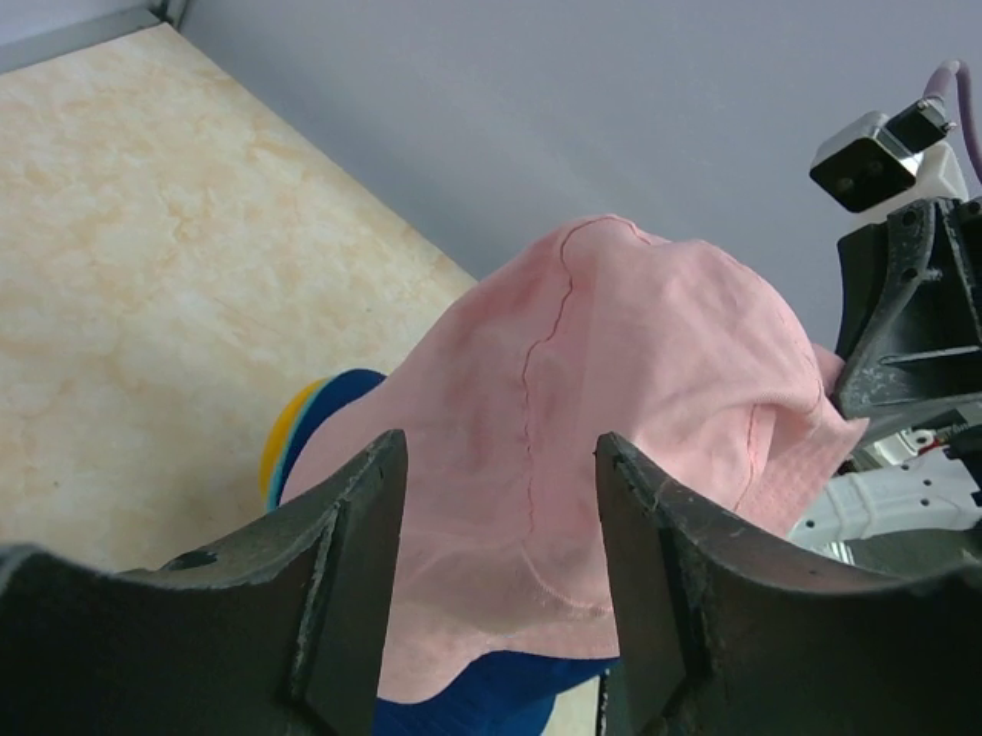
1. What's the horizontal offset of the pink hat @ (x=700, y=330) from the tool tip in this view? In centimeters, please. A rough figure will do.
7 cm right
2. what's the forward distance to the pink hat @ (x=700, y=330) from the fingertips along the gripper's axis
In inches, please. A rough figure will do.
3 in
